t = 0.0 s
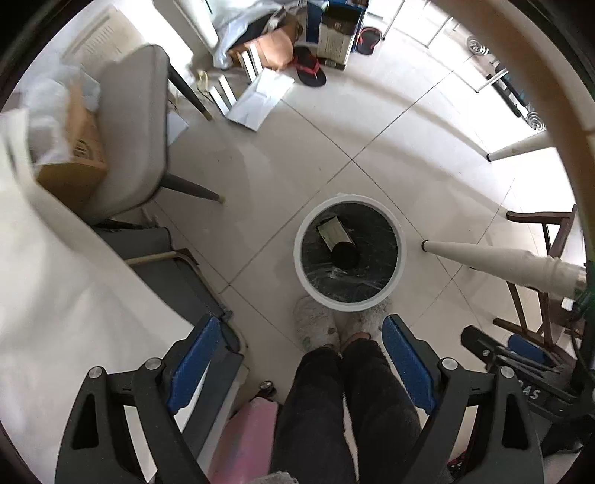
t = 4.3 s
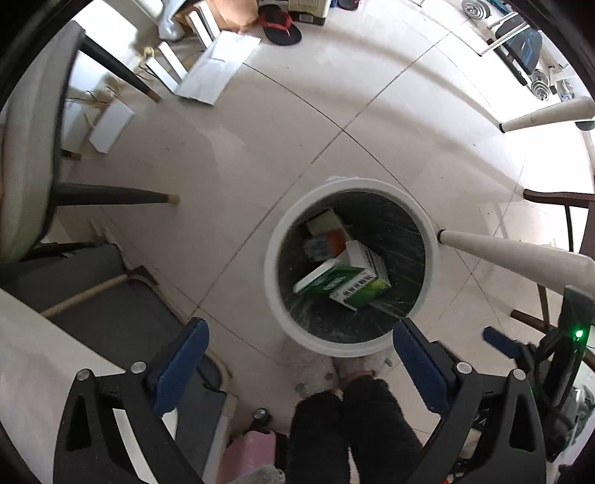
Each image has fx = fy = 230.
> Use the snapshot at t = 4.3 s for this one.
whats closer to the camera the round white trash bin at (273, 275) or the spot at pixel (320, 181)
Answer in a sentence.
The round white trash bin at (273, 275) is nearer the lens.
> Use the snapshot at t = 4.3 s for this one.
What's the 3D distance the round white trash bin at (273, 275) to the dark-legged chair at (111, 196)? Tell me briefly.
About 27.7 cm apart.
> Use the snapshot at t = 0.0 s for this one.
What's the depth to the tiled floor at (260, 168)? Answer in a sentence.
It's about 67.8 cm away.
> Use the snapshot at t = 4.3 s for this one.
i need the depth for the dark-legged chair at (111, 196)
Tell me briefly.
25.0 cm or so.
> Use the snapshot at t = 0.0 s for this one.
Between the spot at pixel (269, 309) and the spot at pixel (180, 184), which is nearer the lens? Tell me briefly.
the spot at pixel (180, 184)
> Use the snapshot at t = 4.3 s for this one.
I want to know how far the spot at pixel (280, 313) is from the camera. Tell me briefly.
Close to 28.2 cm.
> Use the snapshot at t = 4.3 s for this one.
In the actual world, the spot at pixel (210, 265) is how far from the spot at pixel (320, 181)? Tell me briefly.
Looks like 32.5 cm.
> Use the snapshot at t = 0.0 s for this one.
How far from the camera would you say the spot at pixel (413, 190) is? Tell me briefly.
68.5 cm or so.
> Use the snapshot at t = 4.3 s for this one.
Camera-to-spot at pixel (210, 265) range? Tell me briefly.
52.1 cm from the camera.
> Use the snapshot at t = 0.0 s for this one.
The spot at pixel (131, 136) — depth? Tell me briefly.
Looks like 28.0 cm.
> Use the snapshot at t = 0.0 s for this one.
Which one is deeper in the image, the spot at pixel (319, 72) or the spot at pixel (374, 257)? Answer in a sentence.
That would be the spot at pixel (319, 72).
